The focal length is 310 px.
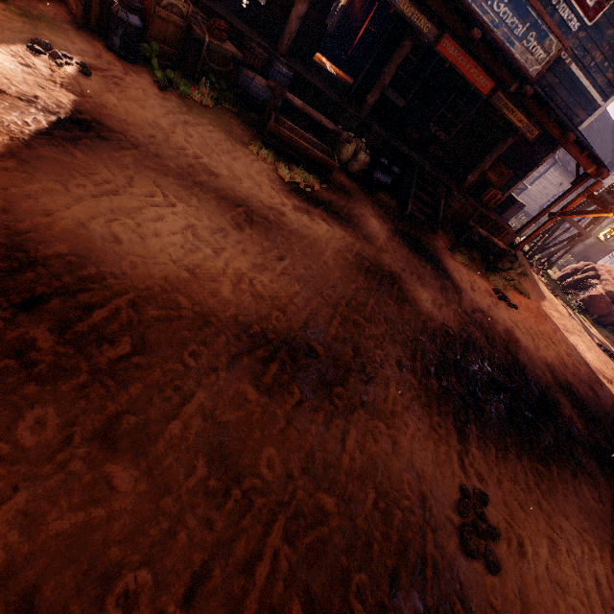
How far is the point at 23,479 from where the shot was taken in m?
1.51

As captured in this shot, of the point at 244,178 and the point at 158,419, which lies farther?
the point at 244,178

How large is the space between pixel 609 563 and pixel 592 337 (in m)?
11.5

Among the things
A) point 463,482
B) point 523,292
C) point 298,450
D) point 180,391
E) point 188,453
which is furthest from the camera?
point 523,292

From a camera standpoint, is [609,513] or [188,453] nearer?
[188,453]

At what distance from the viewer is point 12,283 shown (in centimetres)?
204

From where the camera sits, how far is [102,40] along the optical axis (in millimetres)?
5055

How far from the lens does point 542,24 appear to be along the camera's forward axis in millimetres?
6852

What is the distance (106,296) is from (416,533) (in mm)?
3102

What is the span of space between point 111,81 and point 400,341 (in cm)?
550

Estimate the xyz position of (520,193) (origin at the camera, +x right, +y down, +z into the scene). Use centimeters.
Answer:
(1724, -918, 2480)

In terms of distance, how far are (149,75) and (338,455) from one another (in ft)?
21.2

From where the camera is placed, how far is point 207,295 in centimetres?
287

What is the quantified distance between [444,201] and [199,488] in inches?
383

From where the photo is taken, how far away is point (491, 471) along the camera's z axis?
3.53 metres

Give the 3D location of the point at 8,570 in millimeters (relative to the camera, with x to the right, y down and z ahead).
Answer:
(-1291, 1138, 1326)

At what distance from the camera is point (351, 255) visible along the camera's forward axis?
5055mm

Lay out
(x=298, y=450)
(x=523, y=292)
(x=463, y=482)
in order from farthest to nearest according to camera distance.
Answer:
(x=523, y=292), (x=463, y=482), (x=298, y=450)

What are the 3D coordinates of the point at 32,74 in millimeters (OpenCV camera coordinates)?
(-3162, -2676, 3531)

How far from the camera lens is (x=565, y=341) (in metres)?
9.30

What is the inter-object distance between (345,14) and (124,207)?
16738mm

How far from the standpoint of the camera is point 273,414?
2.48 metres

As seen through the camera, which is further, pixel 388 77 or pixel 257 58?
pixel 388 77
